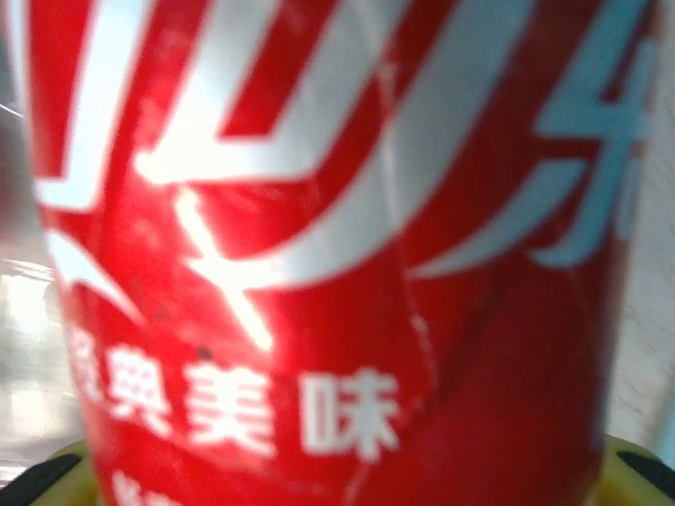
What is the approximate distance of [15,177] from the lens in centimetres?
23.4

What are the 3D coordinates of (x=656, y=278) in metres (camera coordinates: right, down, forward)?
(0.165, 0.011, 0.212)

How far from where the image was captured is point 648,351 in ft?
0.690

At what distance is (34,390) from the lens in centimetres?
22.8

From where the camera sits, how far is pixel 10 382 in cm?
22.9

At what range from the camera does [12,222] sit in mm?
233

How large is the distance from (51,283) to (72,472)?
21.2cm

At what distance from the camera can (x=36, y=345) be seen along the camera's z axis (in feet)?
0.752

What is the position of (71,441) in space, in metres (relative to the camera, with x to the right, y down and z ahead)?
(-0.148, 0.102, 0.226)

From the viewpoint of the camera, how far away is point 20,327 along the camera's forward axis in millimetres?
230

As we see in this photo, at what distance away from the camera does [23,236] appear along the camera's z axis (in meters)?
0.232

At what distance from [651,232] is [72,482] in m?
0.257

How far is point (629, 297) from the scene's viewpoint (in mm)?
212

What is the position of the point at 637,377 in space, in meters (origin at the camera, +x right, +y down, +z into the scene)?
(0.154, 0.062, 0.210)
